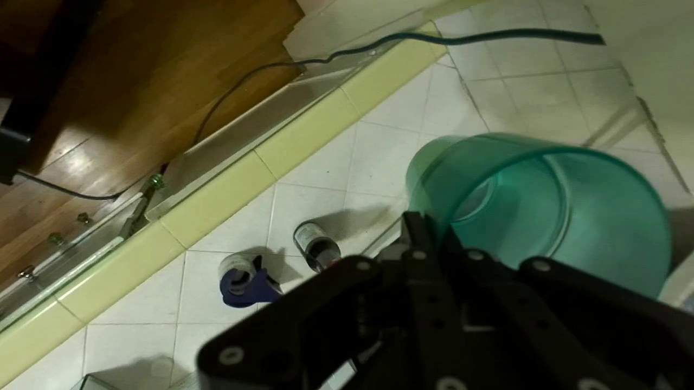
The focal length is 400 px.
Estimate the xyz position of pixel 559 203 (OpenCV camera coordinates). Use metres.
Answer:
(0.105, 0.003, 0.199)

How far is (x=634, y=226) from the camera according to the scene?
0.548ft

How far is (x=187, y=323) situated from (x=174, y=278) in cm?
7.2

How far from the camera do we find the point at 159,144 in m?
1.34

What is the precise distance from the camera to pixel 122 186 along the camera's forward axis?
133.0cm

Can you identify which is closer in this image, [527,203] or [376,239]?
[527,203]

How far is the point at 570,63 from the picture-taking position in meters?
0.46

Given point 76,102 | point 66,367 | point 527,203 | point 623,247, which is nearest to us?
point 623,247

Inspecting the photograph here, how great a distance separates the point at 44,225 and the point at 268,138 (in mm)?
1132

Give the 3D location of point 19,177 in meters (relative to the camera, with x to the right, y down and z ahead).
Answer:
(-1.013, -0.058, 1.223)

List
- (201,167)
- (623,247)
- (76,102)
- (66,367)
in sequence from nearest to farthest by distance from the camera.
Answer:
(623,247) < (66,367) < (201,167) < (76,102)

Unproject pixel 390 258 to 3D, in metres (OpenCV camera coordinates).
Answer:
(0.014, 0.022, 0.139)

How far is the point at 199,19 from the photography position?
4.294 feet

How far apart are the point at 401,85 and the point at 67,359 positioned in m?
0.59

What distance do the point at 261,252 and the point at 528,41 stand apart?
0.45m

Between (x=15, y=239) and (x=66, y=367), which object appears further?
(x=15, y=239)

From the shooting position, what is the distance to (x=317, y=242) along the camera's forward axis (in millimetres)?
520

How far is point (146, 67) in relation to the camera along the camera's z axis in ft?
4.21

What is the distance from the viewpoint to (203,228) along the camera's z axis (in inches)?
21.52

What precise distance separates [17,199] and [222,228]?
3.559 ft

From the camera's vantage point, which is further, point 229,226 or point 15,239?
point 15,239

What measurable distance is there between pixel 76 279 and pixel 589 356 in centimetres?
59.2

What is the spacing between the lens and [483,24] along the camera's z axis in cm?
52.3
